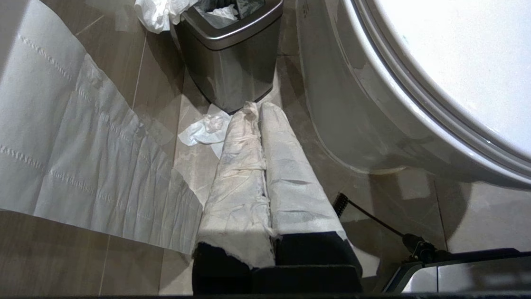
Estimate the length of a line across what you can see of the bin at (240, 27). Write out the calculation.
Actual span ~ 19.9 cm
Opposite edges: (177, 40), (280, 20)
Apparent span = sqrt((280 - 177)**2 + (40 - 20)**2) = 105 px
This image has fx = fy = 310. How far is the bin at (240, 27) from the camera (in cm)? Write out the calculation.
Depth = focal length * actual span / apparent span = 310 * 19.9 / 105 = 58.8 cm
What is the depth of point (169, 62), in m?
0.70
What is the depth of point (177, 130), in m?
0.77
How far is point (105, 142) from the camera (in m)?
0.22
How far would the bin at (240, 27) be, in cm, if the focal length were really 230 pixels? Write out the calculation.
Depth = focal length * actual span / apparent span = 230 * 19.9 / 105 = 43.6 cm
